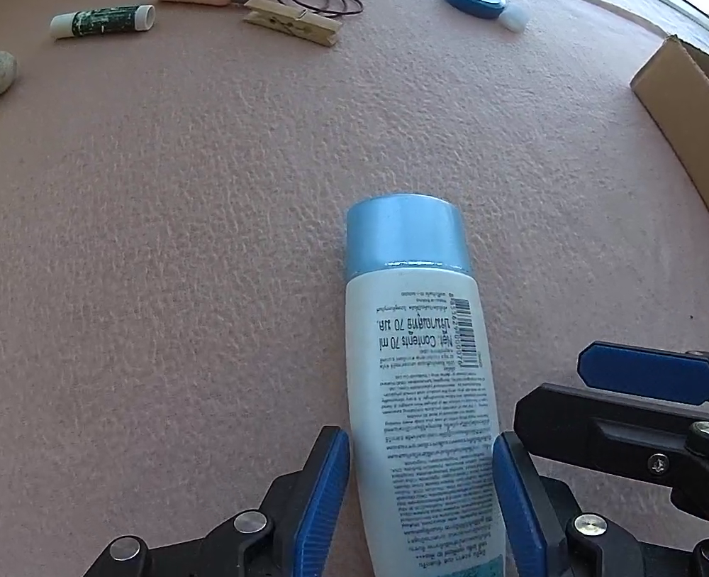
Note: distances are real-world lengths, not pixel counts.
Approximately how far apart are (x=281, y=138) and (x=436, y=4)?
7.37 inches

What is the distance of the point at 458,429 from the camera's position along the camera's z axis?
0.379ft

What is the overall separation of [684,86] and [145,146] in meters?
0.351

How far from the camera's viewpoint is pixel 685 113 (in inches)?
9.43

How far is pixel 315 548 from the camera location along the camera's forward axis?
77 mm

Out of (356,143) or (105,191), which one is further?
(356,143)

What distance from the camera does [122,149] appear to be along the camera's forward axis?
16.6cm

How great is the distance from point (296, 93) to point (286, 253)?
0.294ft

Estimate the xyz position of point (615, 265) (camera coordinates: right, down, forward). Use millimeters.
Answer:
(130, -14, 192)

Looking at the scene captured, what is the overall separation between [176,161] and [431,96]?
0.132 metres

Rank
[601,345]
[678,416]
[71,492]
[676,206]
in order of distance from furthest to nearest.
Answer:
[676,206], [601,345], [71,492], [678,416]

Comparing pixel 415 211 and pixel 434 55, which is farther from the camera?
pixel 434 55

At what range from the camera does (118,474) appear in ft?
0.380

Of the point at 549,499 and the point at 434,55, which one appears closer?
the point at 549,499

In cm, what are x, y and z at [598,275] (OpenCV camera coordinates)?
(11.6, -0.8, 18.6)

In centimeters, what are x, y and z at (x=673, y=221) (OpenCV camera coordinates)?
(19.9, -4.7, 22.2)

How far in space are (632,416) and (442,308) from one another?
6.4 centimetres

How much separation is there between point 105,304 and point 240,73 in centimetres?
13.0

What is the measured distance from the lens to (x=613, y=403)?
0.278ft

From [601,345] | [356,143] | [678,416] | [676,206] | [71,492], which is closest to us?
[678,416]

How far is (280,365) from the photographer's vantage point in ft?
0.464

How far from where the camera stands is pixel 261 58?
0.672 ft

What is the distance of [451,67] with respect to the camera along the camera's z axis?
0.762ft
